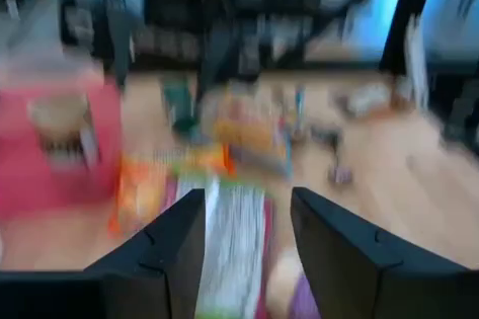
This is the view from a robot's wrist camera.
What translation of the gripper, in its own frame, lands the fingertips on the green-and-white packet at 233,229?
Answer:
right 0.5 cm / down 11.7 cm / forward 14.9 cm
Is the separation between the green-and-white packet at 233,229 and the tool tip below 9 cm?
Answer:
no
